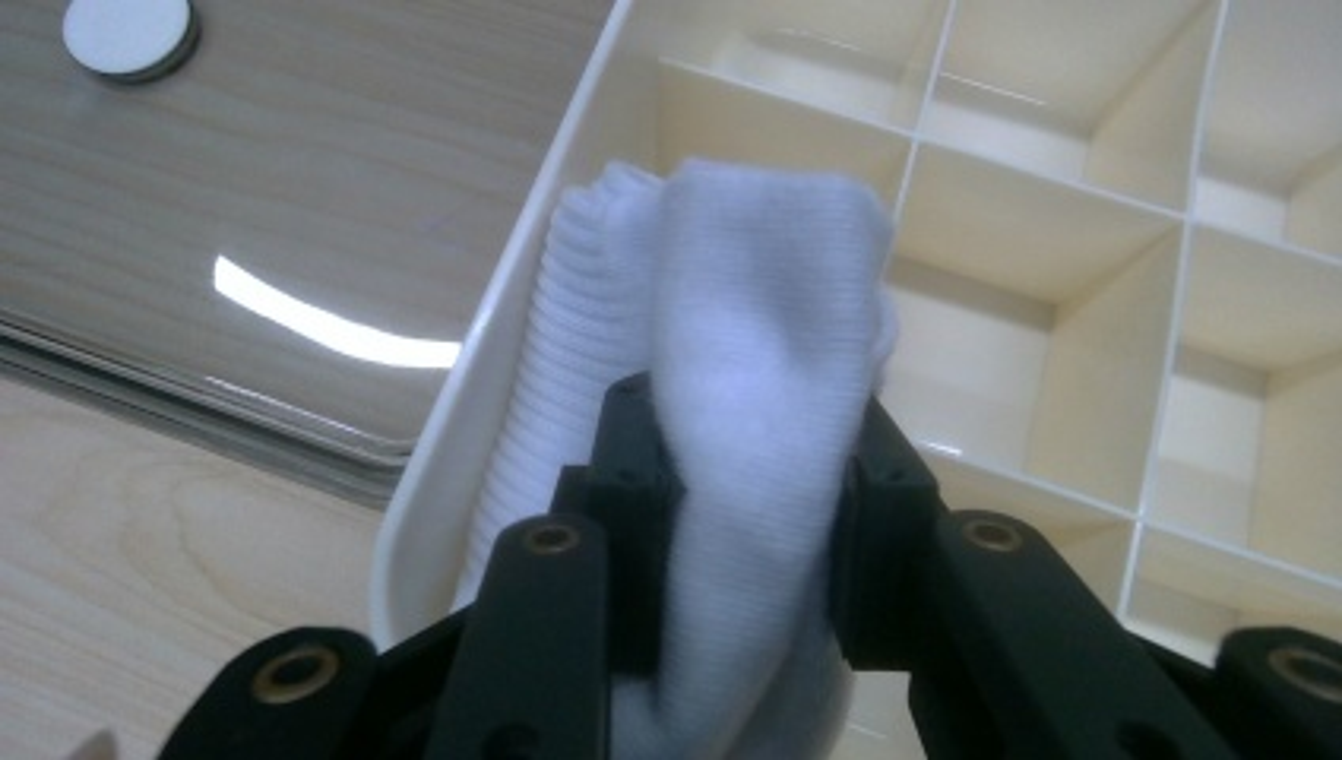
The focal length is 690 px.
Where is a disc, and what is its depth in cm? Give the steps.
Location: (128, 33)
Opposite edges: (64, 42), (197, 42)
Size in the image = 197 - 64 = 133 px
Physical size ≈ 3.6 cm
Distance = focal length · physical size / size in the image = 690 · 3.6 / 133 = 18.7 cm
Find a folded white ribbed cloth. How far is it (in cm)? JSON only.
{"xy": [761, 318], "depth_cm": 8.9}
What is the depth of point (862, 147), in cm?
15.1
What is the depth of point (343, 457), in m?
0.17
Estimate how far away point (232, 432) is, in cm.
17.4
